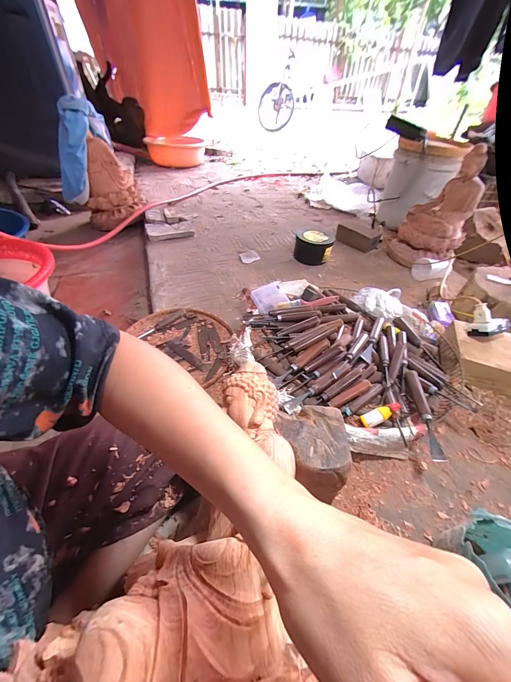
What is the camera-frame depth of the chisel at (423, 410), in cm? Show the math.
Opposite edges: (407, 369), (441, 462)
True size across the view: about 18.1 cm
Apparent size = sqrt((441 - 407)^2 + (462 - 369)^2) = 99 px
Focal length: about 270 px
Distance = focal length * true size / apparent size = 270 * 18.1 / 99 = 49.4 cm
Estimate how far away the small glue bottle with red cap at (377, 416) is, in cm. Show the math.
Opposite edges: (361, 424), (400, 405)
True size across the view: about 7.7 cm
Apparent size = sqrt((400 - 361)^2 + (424 - 405)^2) = 43 px
Distance = focal length * true size / apparent size = 270 * 7.7 / 43 = 48.3 cm
